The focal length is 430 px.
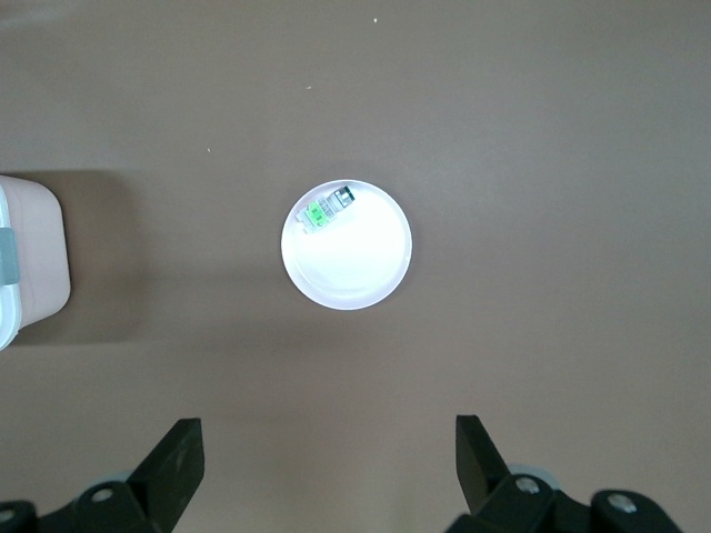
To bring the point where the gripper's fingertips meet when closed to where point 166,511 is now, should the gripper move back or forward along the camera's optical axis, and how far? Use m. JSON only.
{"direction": "back", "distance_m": 0.043}

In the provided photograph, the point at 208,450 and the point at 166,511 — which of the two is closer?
the point at 166,511

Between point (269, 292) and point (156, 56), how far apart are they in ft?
1.206

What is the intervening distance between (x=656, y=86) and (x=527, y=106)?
0.179 m

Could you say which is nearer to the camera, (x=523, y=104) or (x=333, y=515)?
(x=523, y=104)

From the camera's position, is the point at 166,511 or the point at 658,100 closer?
the point at 166,511

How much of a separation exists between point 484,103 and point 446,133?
6.7 cm

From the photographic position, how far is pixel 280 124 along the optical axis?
605 millimetres

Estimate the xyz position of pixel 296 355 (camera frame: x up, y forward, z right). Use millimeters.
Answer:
(-131, 645, -93)

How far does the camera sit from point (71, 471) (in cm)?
67.2

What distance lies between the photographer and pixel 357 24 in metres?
0.587

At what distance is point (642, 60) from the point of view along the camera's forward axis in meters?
0.586

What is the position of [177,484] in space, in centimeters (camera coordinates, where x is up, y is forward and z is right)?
(-6.5, 12.8, -5.4)

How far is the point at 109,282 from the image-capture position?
0.635 m

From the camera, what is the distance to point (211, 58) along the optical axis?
23.43 inches

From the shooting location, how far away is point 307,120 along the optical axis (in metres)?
0.604

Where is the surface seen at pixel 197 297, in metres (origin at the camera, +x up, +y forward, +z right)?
(-0.043, 0.636, -0.239)

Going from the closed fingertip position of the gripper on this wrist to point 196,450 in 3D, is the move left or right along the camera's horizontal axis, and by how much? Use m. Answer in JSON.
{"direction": "left", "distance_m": 0.044}

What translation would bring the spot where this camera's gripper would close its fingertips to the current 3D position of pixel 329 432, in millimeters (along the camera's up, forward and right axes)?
(-192, 495, -34)

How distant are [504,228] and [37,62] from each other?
0.701 metres

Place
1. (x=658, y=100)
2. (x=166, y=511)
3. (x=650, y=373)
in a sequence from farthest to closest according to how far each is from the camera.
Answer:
(x=650, y=373), (x=658, y=100), (x=166, y=511)

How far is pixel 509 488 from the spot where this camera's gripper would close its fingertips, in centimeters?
7.6

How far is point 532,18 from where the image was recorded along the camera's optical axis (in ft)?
1.910

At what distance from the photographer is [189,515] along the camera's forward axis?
680mm

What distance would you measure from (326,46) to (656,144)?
0.482m

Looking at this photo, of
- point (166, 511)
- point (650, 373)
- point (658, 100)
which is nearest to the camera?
point (166, 511)

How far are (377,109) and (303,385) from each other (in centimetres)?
41.8
